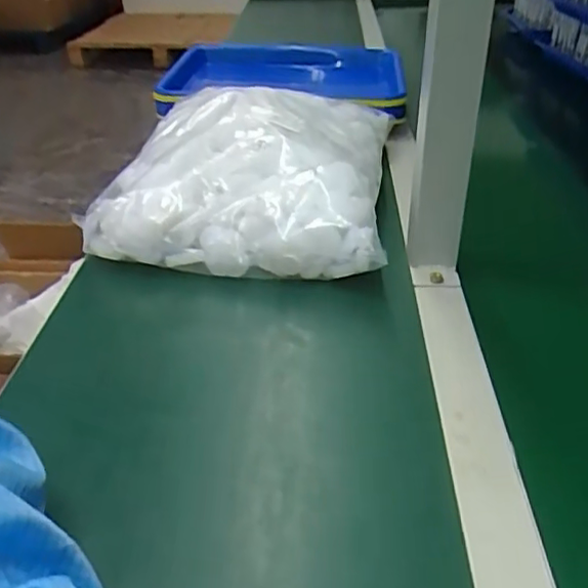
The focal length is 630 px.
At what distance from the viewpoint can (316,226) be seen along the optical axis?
52.5cm

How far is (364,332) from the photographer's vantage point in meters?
0.488

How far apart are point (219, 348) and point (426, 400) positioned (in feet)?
0.518

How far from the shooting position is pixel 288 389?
43.3 centimetres

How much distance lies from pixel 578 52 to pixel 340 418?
1029mm

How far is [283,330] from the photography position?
19.34 inches

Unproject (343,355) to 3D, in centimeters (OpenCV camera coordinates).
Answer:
(3.7, 4.6, 46.6)

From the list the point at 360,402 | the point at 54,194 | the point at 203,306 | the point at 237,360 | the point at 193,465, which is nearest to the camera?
the point at 193,465

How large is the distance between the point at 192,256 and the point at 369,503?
0.873 feet

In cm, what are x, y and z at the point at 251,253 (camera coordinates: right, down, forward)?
(-3.6, -3.4, 53.6)

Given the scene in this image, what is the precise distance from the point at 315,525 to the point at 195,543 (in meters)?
0.066

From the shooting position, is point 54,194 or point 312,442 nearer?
point 312,442

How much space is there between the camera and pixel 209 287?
1.763 feet

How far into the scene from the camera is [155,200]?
533 millimetres

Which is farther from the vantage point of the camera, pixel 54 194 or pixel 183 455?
pixel 54 194

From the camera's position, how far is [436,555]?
340mm

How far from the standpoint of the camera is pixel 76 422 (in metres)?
0.415

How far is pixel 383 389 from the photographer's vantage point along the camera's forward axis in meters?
0.431

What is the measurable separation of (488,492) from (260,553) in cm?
14.1

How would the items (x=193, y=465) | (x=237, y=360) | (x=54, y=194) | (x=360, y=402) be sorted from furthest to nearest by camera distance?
(x=54, y=194) > (x=237, y=360) > (x=360, y=402) > (x=193, y=465)

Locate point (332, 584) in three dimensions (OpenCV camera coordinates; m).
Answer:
(0.020, 0.148, 0.321)

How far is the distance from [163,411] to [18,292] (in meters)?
0.598
